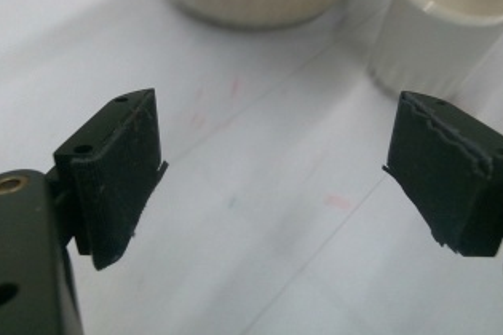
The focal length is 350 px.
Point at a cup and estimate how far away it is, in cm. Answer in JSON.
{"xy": [447, 21], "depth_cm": 17.8}
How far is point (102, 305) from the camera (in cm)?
15.9
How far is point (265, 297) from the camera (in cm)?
16.4
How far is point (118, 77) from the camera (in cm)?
24.0
